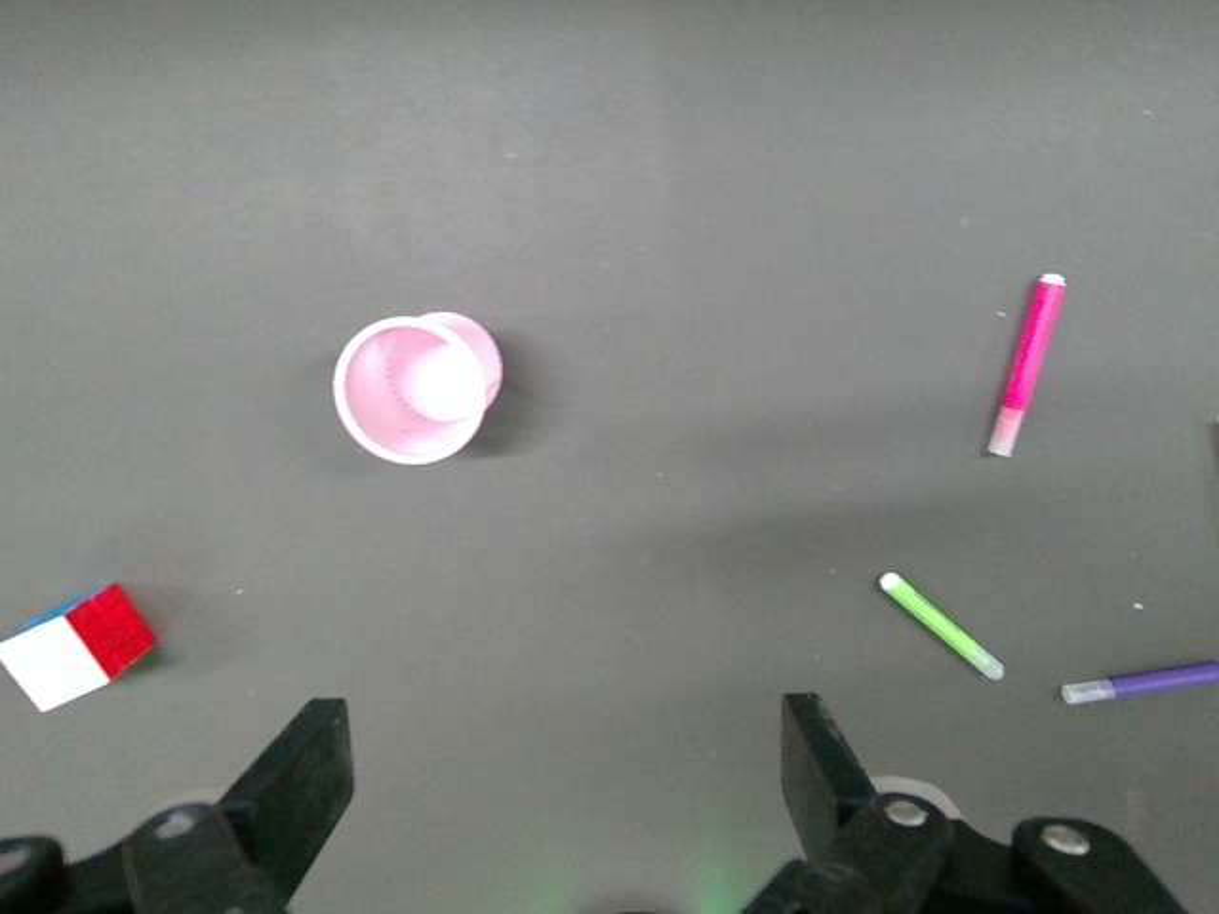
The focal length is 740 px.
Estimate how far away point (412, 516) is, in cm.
56.8
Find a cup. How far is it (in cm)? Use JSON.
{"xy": [416, 379], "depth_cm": 53.6}
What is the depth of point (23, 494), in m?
0.561
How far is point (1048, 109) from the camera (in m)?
0.493
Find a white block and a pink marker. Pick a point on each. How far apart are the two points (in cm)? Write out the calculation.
White block: at (48, 657), depth ≈ 53.3 cm
Pink marker: at (1052, 286), depth ≈ 51.8 cm
Gap across the image ≈ 77.0 cm
Depth gap = 53.3 - 51.8 = 1.5 cm
Total distance = sqrt(gap across the image^2 + depth gap^2) = sqrt(77.0^2 + 1.5^2) = 77.0 cm
